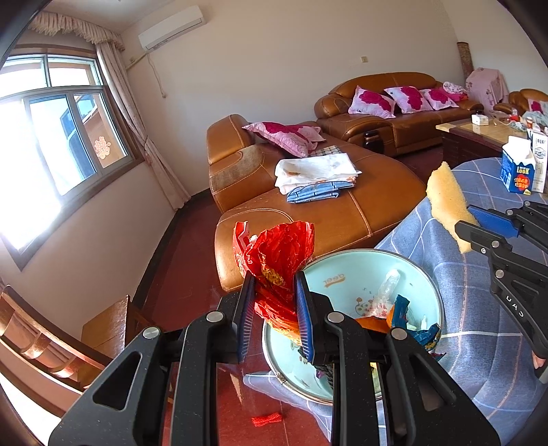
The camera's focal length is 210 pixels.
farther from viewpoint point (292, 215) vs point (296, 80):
point (296, 80)
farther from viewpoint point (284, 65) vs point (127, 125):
point (284, 65)
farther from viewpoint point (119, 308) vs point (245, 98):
point (245, 98)
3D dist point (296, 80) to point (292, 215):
2.08m
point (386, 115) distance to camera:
1.64m
